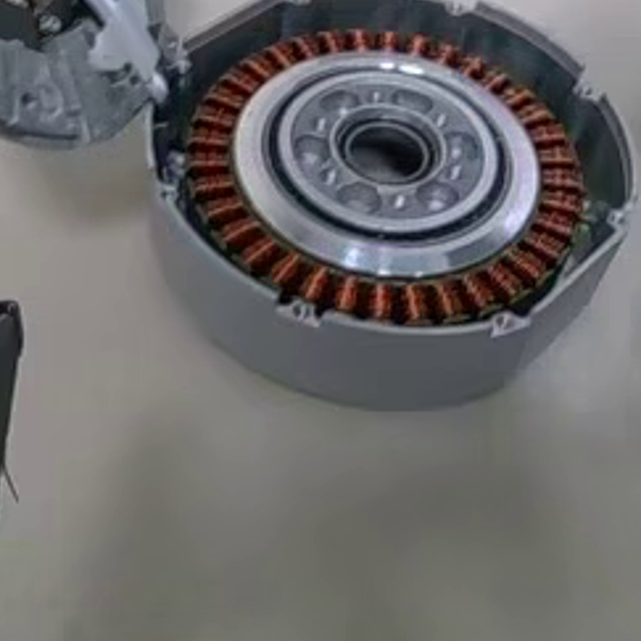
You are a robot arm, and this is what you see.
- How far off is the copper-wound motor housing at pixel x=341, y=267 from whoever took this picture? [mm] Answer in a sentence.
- The camera sees the copper-wound motor housing at pixel x=341, y=267 at a depth of 178 mm.
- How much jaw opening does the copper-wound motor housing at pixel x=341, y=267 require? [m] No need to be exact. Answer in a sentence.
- To grasp the copper-wound motor housing at pixel x=341, y=267, the gripper must open about 0.09 m.
